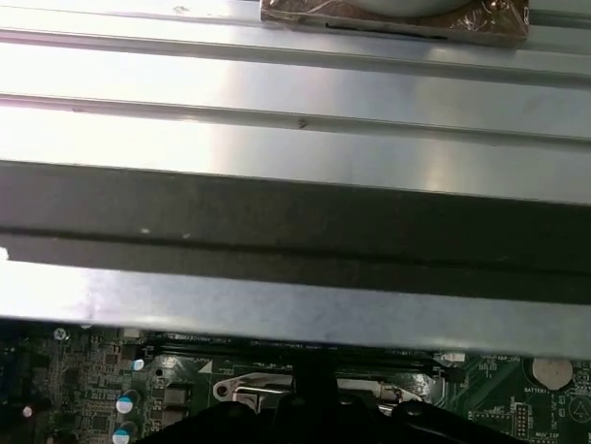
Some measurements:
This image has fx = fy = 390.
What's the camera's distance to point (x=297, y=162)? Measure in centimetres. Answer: 22.5 centimetres
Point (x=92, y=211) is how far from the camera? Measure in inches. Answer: 2.1 inches
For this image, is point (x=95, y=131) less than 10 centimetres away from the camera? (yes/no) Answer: No
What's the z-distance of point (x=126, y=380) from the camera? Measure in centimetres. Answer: 18.5 centimetres
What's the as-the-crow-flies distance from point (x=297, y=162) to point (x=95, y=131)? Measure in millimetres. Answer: 119 millimetres
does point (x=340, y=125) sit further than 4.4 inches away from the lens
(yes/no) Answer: Yes
